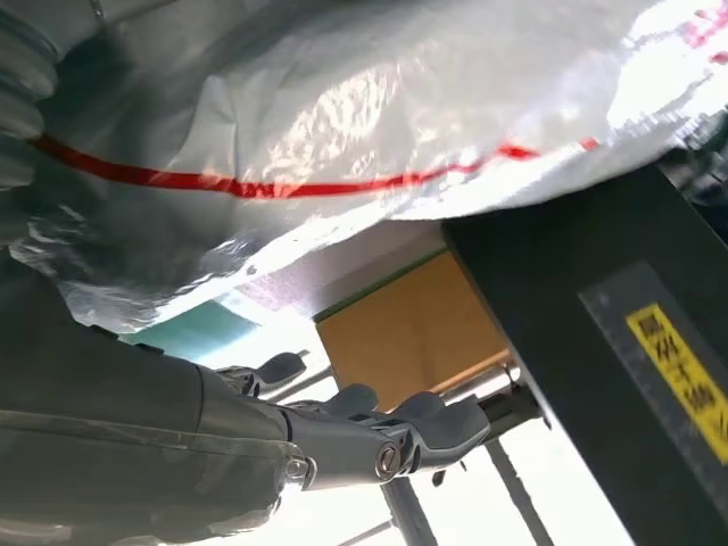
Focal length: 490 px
**Question:** Depth check: is the brown box located at [415, 330] in front of the yellow label located at [691, 383] from the camera's point of view? (Y/N)
**Answer:** N

**Question:** What's the z-distance of the black column located at [626, 377] from the camera?
**Answer:** 30.4 cm

**Question:** Which would the camera see as farther away: the point at [300, 329] or the point at [644, 391]?
**Answer:** the point at [300, 329]

**Question:** For this image, determine the depth of the point at [506, 309].
**Answer:** 33.9 cm

**Question:** Estimate the camera's range to the point at [575, 303].
**Answer:** 32.8 cm

**Question:** How far apart are the black column located at [626, 377] and the yellow label located at [691, 383] in real space, point to point?
**Answer:** 3.5 cm

**Question:** Quick one: depth of the point at [623, 228]?
**Answer:** 33.7 cm

**Question:** How far is the point at [635, 233] from me, looking through this camera?
**Answer:** 33.4 cm

